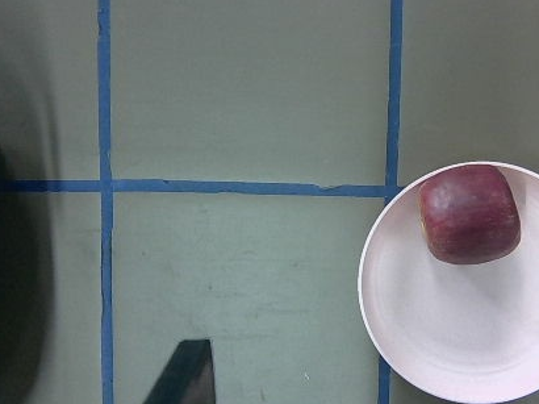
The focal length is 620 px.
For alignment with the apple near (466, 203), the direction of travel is right.
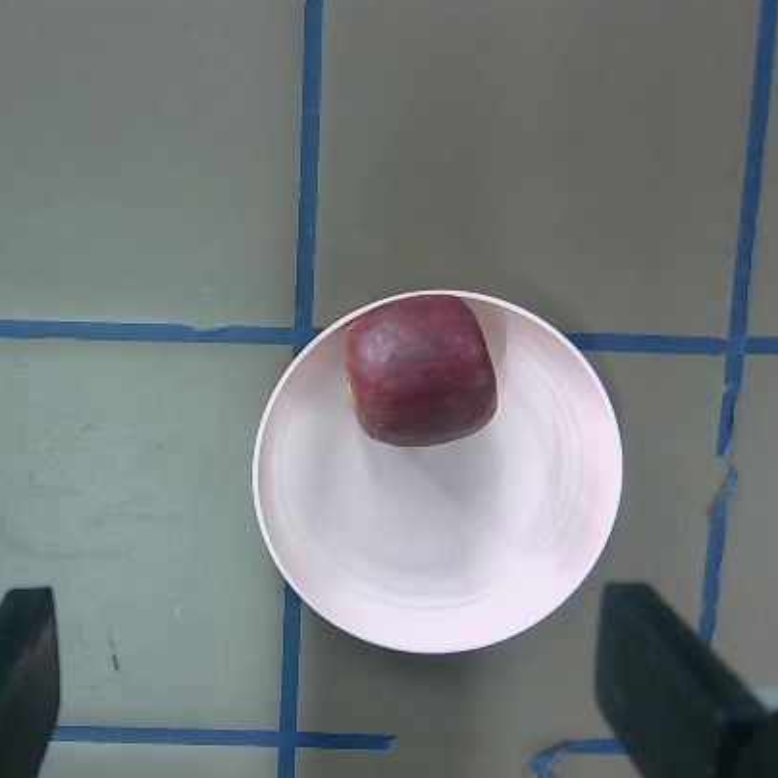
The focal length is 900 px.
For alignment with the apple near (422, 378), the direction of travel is right.
